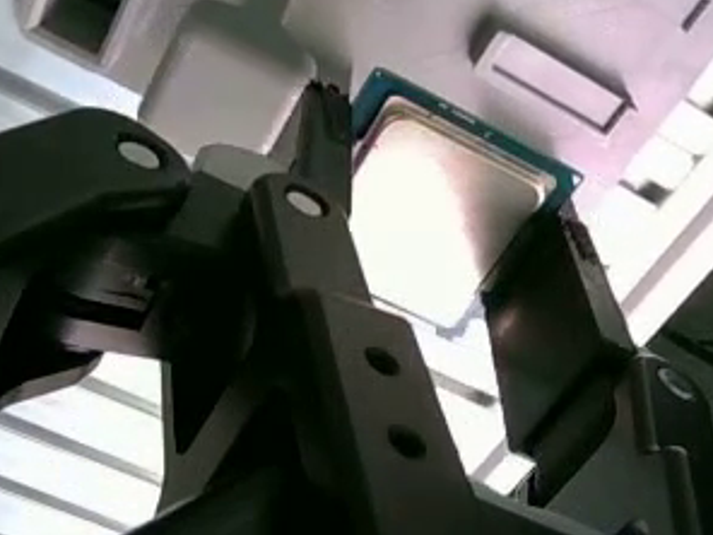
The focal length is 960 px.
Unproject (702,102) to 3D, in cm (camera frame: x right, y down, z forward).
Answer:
(12.7, -6.0, 34.6)

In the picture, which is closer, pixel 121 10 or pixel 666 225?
pixel 121 10

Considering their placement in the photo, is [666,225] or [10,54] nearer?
[10,54]

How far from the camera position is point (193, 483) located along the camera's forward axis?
0.336 ft

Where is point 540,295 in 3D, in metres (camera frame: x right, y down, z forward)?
(0.028, 0.004, 0.146)

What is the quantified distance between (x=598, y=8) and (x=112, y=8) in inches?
6.35

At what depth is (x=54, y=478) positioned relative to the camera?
1.499 ft

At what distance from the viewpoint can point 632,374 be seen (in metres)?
0.119

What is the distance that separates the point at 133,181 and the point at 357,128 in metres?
0.048

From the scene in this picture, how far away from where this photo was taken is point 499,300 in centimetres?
15.7

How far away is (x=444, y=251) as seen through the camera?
153 millimetres

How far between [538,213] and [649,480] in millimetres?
59

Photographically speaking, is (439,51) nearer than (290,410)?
No

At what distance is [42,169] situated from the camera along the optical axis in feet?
0.320

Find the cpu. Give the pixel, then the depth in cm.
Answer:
(429,184), 14.6 cm

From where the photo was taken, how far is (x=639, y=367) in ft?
0.394

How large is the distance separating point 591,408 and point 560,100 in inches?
8.70

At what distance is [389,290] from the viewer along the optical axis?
0.156 metres
